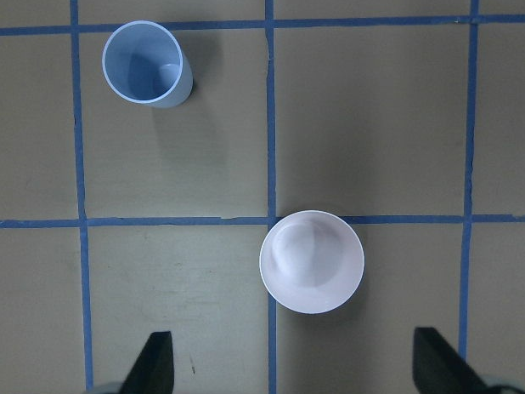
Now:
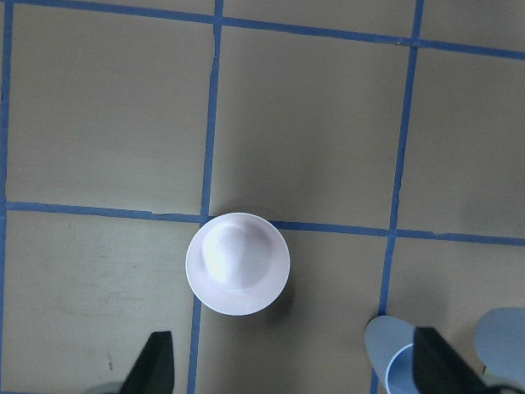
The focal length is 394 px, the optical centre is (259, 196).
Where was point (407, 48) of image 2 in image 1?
[466, 26]
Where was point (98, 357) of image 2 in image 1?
[182, 362]
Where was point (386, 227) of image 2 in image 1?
[461, 213]
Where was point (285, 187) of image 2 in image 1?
[350, 182]
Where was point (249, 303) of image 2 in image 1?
[324, 300]
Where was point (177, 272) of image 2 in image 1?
[250, 275]
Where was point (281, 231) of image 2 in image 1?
[350, 225]
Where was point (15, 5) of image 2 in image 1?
[80, 35]
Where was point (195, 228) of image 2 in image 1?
[264, 229]
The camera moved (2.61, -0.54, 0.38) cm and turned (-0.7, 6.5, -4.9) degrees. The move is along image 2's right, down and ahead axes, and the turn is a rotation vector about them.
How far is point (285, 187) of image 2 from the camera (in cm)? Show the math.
Match in image 1: (350, 182)
Lens distortion: small
Corrected for the turn = (350, 182) rotated by (0.7, -6.5, 4.9) degrees = (305, 183)
Shift in x = 305 - 285 = 20 px
Pixels from centre = 305 - 259 = 46 px
Depth = (focal length * move right - pixels from centre * move ahead) / shift = (394 * 2.61 - 46 * 0.38) / 20 = (1028.34 - 17.48) / 20 = 1010.86 / 20 = 50.5 cm
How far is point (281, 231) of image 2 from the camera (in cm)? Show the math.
Match in image 1: (350, 225)
Lens distortion: small
Corrected for the turn = (350, 225) rotated by (0.7, -6.5, 4.9) degrees = (301, 225)
Shift in x = 301 - 281 = 20 px
Pixels from centre = 301 - 259 = 42 px
Depth = (focal length * move right - pixels from centre * move ahead) / shift = (394 * 2.61 - 42 * 0.38) / 20 = (1028.34 - 15.96) / 20 = 1012.38 / 20 = 50.6 cm
